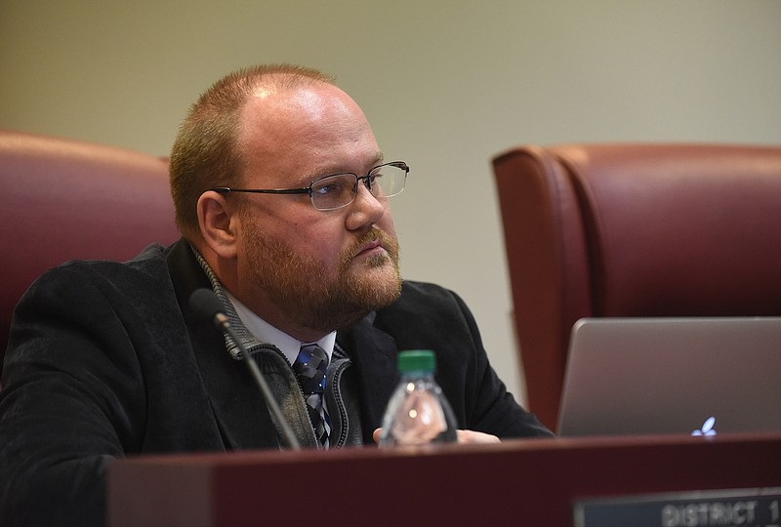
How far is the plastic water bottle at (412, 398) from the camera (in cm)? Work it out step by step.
Edges: (417, 349), (417, 446)
Actual size across the view ≈ 8.4 cm
Apparent size = 446 − 349 = 97 px
Focal length ≈ 4380 px
Depth = focal length × actual size ÷ apparent size = 4380 × 8.4 ÷ 97 = 379.3 cm
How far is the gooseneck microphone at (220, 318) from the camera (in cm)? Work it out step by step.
Edges: (192, 293), (301, 448)
Actual size across the view ≈ 16.7 cm
Apparent size = √((301 − 192)² + (448 − 293)²) = 189 px
Depth = focal length × actual size ÷ apparent size = 4380 × 16.7 ÷ 189 = 387.0 cm
